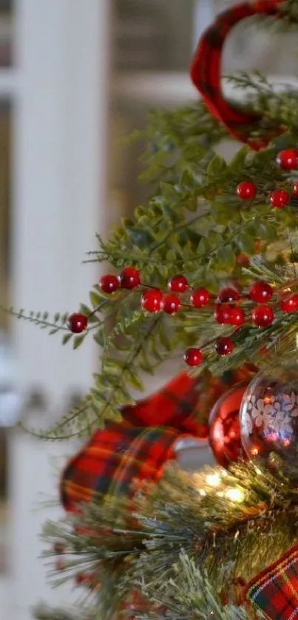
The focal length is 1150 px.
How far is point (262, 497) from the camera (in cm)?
76.9
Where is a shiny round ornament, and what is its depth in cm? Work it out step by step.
Pixel: (227, 427)
Opposite edges: (223, 466), (233, 387)
Apparent size = √((233 − 223)² + (466 − 387)²) = 80 px
Real size ≈ 5.6 cm
Distance = focal length × real size ÷ apparent size = 1150 × 5.6 ÷ 80 = 80.5 cm
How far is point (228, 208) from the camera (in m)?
0.771
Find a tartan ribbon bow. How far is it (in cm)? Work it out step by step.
Pixel: (141, 439)
Opposite edges: (61, 499), (248, 366)
Apparent size = √((248 − 61)² + (499 − 366)²) = 229 px
Real size ≈ 18.0 cm
Distance = focal length × real size ÷ apparent size = 1150 × 18.0 ÷ 229 = 90.4 cm
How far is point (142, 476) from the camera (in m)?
0.878
